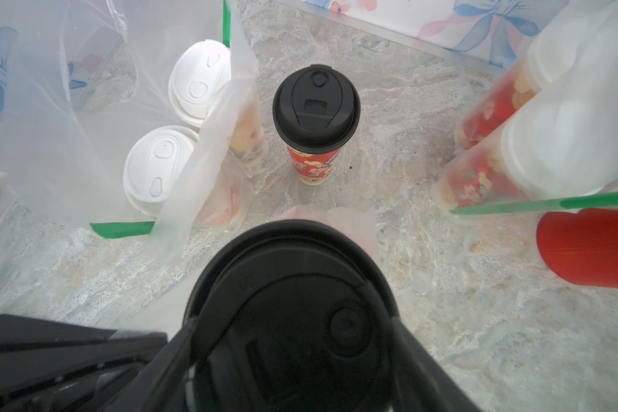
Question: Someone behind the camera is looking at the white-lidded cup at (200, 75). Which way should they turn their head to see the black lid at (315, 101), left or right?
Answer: Right.

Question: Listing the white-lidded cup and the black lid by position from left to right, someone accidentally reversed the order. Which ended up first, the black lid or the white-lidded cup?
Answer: The black lid.

